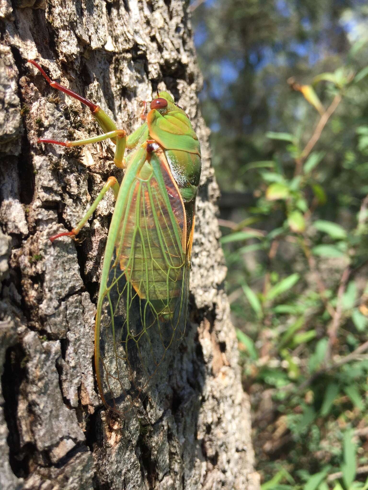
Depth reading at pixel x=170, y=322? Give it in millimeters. ~99 mm.
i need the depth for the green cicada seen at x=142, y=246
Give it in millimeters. ~97 mm.
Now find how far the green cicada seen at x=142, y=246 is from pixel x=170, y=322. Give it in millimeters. ~14 mm.
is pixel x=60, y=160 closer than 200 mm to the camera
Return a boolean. True
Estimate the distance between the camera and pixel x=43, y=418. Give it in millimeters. ~83 mm.
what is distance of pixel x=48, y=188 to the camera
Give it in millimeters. ~89 mm.
